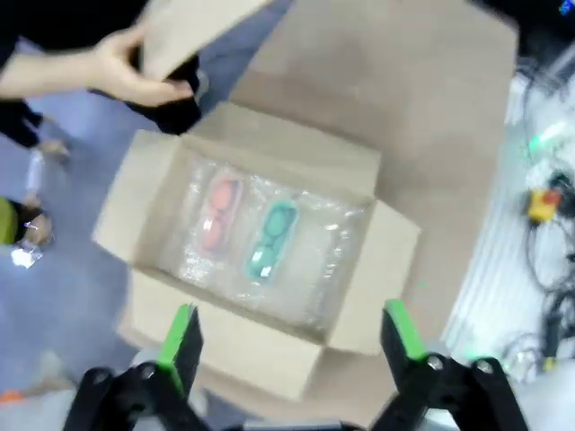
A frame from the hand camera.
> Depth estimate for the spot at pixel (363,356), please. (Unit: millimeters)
Somewhere near 559mm.
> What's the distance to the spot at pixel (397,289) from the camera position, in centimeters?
Roughly 52.7cm.
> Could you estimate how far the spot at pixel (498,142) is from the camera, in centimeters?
Close to 61.8cm.
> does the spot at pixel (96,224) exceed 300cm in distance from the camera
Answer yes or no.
no
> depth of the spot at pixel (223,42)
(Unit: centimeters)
I'd say 154.4cm.
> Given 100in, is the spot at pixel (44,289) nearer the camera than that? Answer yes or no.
yes
